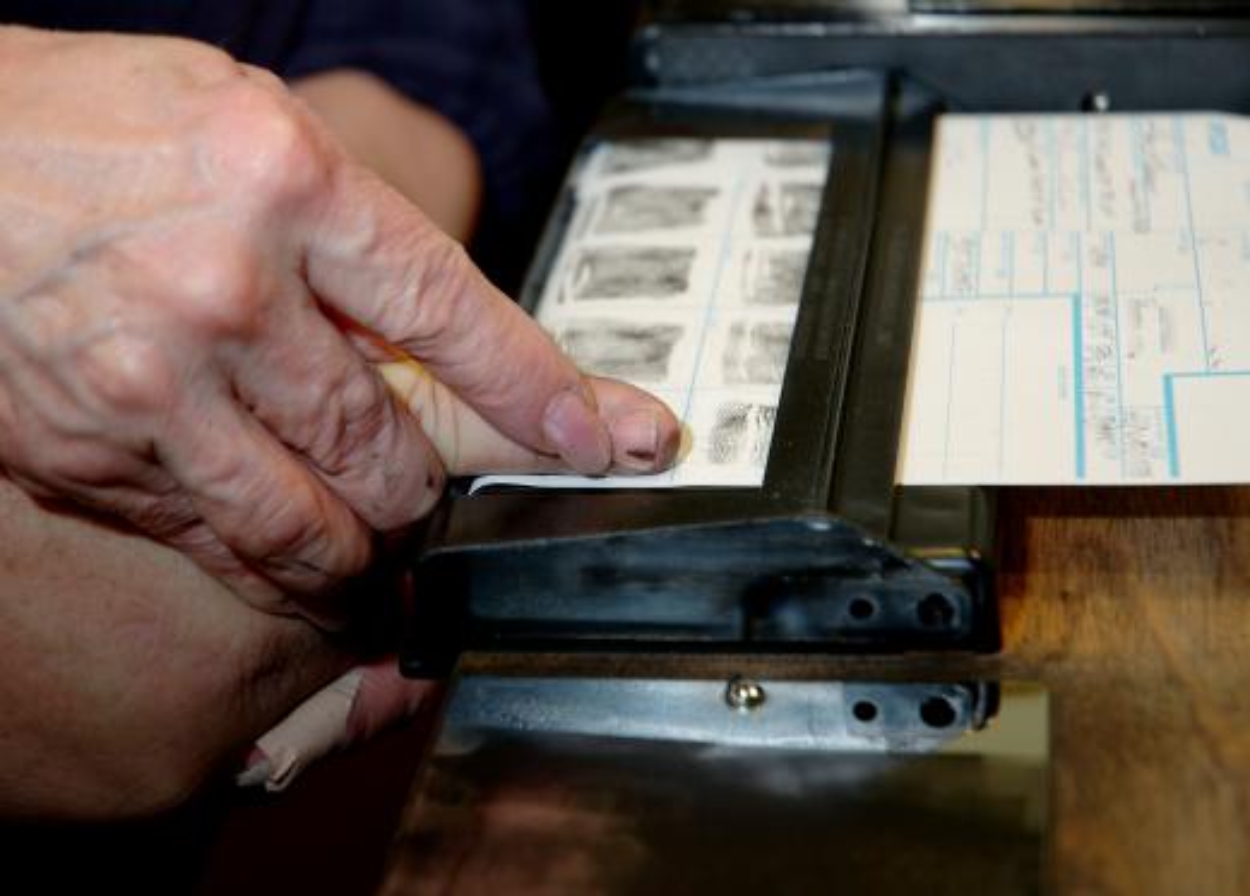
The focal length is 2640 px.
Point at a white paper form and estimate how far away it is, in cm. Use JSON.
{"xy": [688, 289], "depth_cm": 107.8}
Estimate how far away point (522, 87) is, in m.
1.430
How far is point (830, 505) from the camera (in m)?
0.927
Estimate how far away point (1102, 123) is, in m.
1.180
